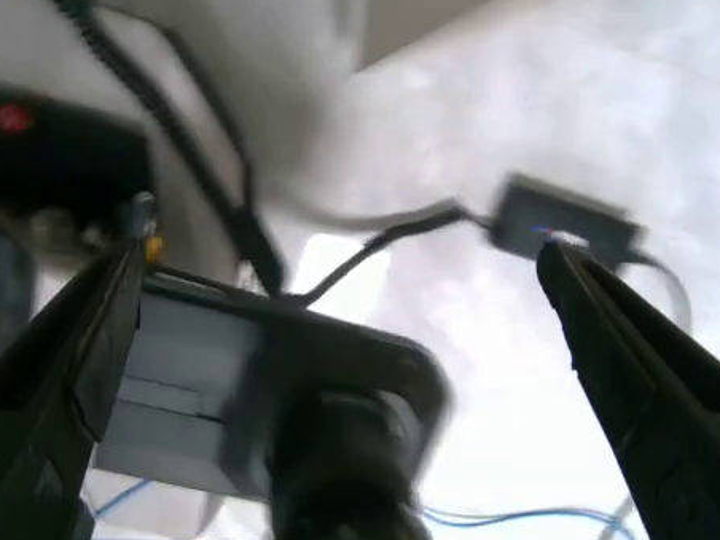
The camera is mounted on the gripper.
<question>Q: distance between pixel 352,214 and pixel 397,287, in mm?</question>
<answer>138mm</answer>
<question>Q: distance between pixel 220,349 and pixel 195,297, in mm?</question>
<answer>39mm</answer>
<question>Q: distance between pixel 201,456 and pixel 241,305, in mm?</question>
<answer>119mm</answer>
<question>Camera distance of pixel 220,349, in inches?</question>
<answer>13.1in</answer>
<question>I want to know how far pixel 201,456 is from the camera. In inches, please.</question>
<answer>14.1in</answer>
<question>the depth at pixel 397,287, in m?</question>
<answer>0.830m</answer>
